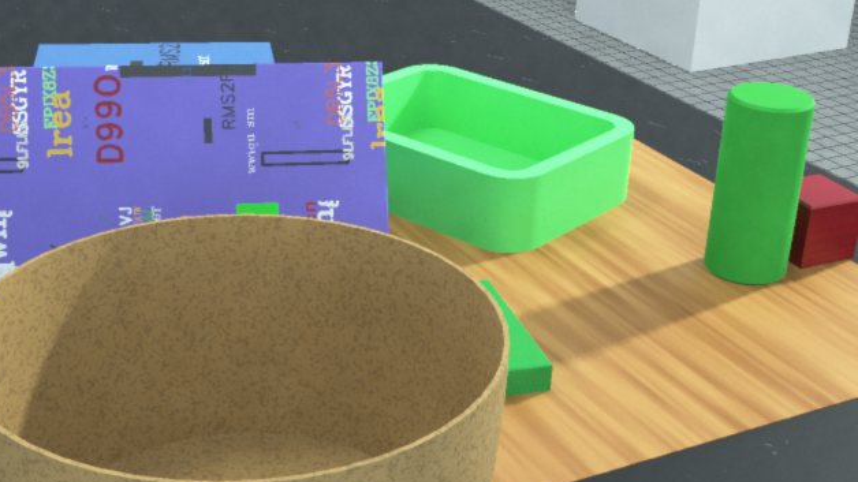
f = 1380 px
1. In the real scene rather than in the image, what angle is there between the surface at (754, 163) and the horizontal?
90°.
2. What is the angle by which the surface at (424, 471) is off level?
90°.
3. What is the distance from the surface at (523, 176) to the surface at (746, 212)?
3.3 inches.
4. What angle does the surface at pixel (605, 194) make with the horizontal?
90°.
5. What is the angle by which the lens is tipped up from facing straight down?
65°.
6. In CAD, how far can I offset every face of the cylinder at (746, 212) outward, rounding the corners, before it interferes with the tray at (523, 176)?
2.1 inches.
